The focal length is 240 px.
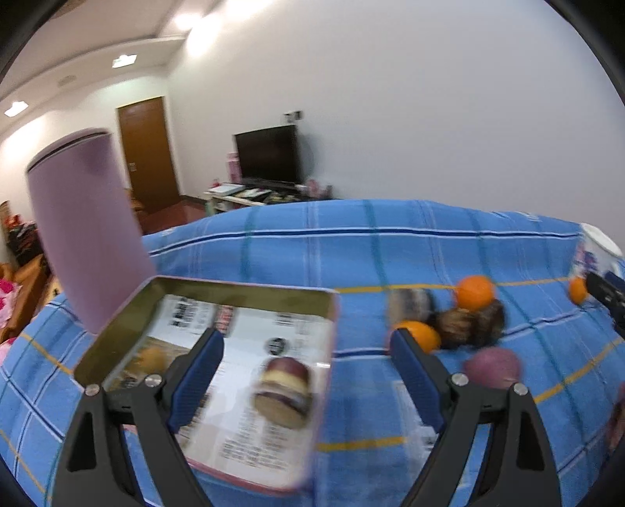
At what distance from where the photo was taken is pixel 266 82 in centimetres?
153.5

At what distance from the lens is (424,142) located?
1050 mm

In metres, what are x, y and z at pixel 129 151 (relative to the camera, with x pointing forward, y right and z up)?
(2.846, -2.941, 1.926)

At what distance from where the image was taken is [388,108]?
108.2 centimetres

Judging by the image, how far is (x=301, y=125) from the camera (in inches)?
60.95

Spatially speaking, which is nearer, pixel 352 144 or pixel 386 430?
pixel 386 430

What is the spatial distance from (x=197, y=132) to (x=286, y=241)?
3266 mm

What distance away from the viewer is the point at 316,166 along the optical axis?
1638 millimetres

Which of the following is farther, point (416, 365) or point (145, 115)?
point (145, 115)

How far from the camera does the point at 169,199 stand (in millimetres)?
3711

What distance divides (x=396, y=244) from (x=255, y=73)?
2.172 m

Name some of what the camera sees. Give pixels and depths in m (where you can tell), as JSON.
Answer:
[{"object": "tall lilac canister", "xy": [86, 234]}, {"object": "shallow open tin", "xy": [242, 291], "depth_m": 0.210}]

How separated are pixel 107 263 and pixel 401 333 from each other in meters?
0.268

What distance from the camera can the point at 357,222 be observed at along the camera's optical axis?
0.293 m

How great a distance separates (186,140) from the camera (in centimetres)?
295.0

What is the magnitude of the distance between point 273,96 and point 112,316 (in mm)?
1990

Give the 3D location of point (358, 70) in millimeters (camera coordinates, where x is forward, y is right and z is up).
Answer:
(1056, 319, 1186)

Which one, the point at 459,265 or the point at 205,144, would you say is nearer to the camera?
the point at 459,265
